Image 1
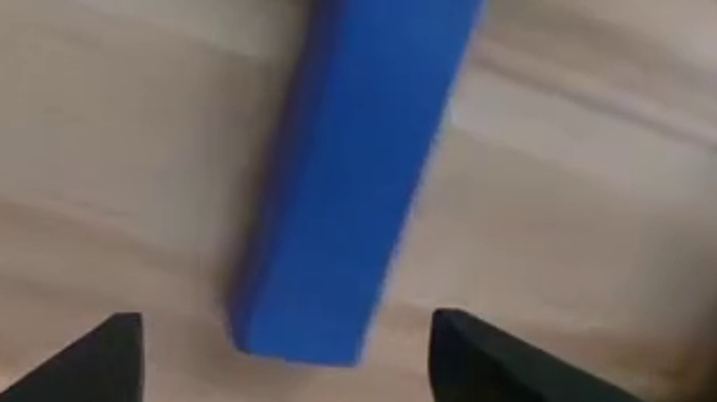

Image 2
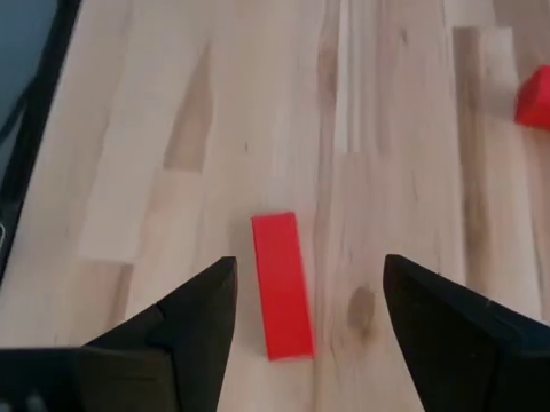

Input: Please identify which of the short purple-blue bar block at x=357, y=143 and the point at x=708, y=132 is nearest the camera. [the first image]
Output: The short purple-blue bar block at x=357, y=143.
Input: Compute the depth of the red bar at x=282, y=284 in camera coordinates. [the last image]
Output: Looks like 231 millimeters.
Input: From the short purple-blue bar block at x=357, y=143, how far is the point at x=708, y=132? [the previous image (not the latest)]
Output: Around 86 millimeters.
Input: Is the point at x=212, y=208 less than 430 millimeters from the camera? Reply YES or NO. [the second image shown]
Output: YES
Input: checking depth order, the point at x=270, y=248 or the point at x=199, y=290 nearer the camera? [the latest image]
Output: I'd say the point at x=199, y=290.
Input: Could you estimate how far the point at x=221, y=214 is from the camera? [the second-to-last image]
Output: Somewhere near 143 millimeters.
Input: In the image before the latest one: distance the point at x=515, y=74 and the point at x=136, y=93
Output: About 74 millimeters.
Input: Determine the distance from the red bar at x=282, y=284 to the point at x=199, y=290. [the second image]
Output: roughly 154 millimeters
